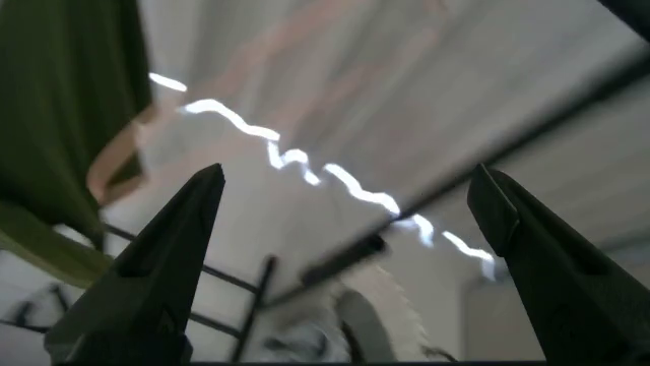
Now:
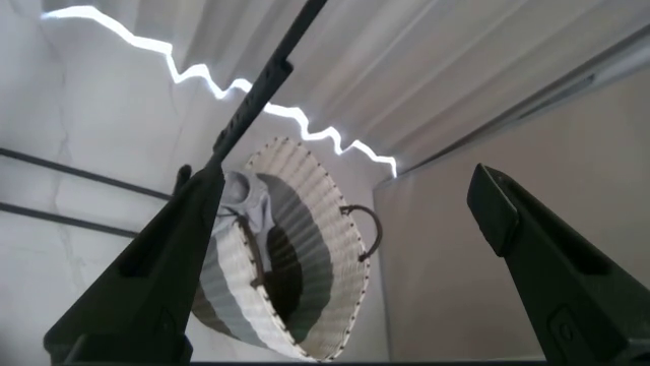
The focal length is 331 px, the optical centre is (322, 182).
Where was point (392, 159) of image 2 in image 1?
[482, 252]
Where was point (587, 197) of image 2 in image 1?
out of view
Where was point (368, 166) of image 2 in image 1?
[457, 260]
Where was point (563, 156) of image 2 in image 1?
out of view
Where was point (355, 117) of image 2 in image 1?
[448, 209]
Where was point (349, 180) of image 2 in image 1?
[435, 275]
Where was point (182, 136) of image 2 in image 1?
[271, 222]
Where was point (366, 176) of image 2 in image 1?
[454, 273]
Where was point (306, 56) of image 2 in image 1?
[401, 152]
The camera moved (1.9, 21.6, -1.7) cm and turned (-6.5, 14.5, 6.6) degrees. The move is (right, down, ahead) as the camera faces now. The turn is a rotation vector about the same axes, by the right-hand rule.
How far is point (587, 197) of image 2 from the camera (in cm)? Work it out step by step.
In image 1: out of view, so can't triangulate
Depth: about 100.3 cm
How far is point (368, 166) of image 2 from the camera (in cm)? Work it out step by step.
In image 1: (457, 260)
Lens distortion: small
Corrected for the turn = (457, 260) rotated by (6.5, -14.5, -6.6) degrees = (371, 207)
Parallax in y = 207 - 166 = 41 px
Pixels from centre = 207 - 182 = 25 px
Depth = (focal length * move down - pixels from centre * move ahead) / parallax = (331 * 21.6 - 25 * (-1.7)) / 41 = (7149.6 - (-42.5)) / 41 = 7192.1 / 41 = 175.4 cm
